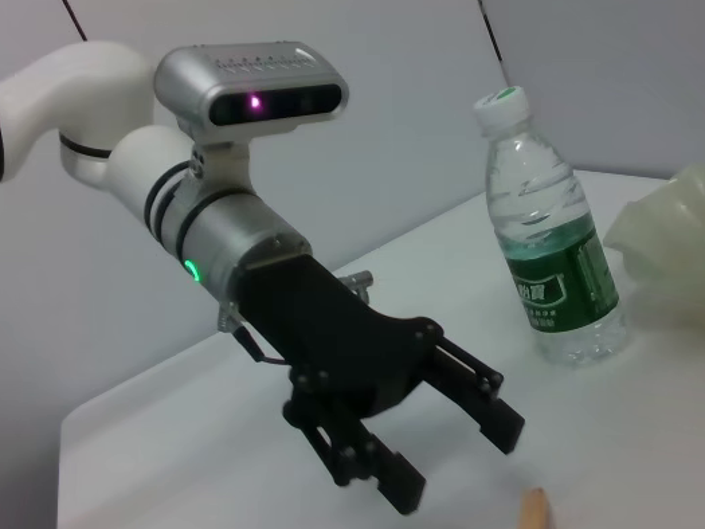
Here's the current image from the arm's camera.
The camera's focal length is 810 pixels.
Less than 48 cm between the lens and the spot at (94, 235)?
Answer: No.
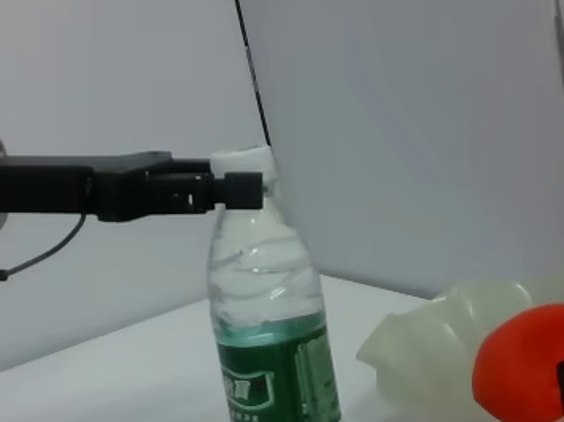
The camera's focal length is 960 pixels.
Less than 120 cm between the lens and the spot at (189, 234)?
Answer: Yes.
